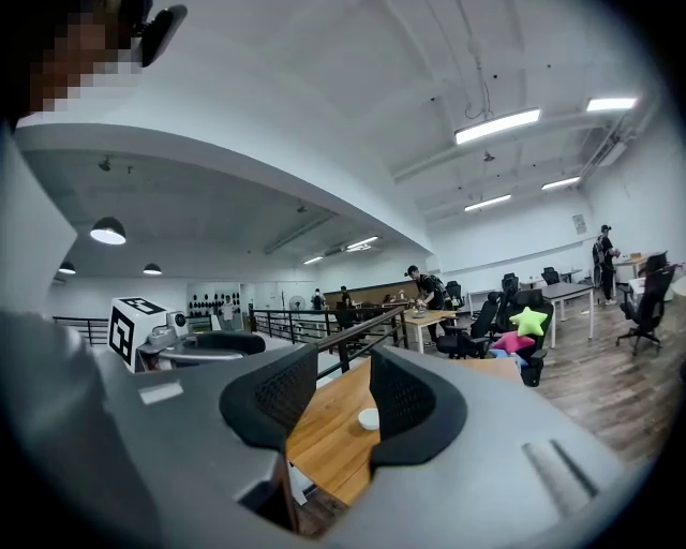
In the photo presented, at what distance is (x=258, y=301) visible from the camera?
18.630 feet

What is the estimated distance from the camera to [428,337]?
11.319 feet

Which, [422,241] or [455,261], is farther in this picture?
[455,261]

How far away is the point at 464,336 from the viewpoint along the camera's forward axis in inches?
59.61

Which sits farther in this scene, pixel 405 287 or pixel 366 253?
pixel 366 253

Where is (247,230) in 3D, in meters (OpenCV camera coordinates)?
(-2.807, -1.128, 4.323)

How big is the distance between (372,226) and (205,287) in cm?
608.2

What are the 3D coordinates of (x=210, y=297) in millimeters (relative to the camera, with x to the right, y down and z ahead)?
(-4791, 1070, 4909)

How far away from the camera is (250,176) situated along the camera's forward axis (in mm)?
951

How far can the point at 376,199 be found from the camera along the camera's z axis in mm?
2148

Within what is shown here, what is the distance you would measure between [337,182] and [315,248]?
5011 millimetres

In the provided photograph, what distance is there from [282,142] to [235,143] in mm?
423

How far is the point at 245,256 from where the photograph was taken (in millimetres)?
5606

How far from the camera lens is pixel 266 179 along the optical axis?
3.374 ft

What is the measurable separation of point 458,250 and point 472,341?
14.766 ft

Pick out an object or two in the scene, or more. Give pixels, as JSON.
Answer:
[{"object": "white bowl", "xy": [369, 419]}]

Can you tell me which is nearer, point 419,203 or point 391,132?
point 391,132

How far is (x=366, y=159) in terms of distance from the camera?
87.44 inches
